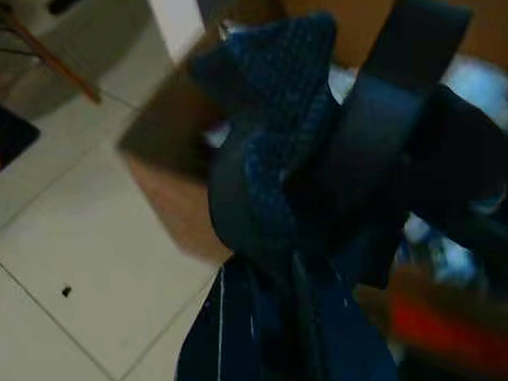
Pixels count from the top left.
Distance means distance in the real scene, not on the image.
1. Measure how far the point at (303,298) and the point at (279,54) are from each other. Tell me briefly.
Around 48 millimetres.
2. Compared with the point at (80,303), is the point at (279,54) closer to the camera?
Yes
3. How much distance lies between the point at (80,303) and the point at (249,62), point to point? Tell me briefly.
854 millimetres or so.
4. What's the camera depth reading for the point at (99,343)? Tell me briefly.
Its depth is about 797 millimetres.
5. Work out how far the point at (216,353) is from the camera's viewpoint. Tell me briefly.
71 millimetres, roughly.
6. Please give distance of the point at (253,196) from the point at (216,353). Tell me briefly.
About 29 millimetres apart.
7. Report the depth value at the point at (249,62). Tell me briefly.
89 millimetres from the camera.
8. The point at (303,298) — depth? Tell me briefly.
Around 80 millimetres.
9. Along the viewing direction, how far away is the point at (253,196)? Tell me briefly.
It's roughly 86 millimetres from the lens.
